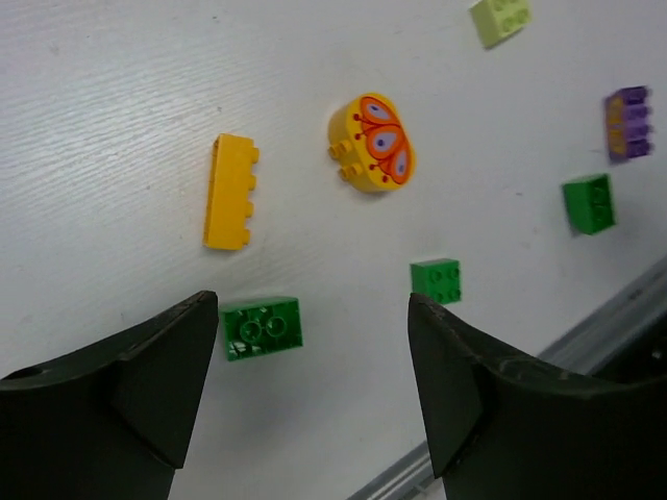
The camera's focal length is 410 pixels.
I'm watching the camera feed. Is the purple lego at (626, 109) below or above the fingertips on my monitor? above
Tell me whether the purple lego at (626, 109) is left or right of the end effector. right
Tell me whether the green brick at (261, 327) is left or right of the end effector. left
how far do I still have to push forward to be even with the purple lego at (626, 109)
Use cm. 24.8 cm
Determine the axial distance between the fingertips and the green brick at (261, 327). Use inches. 1.7 in
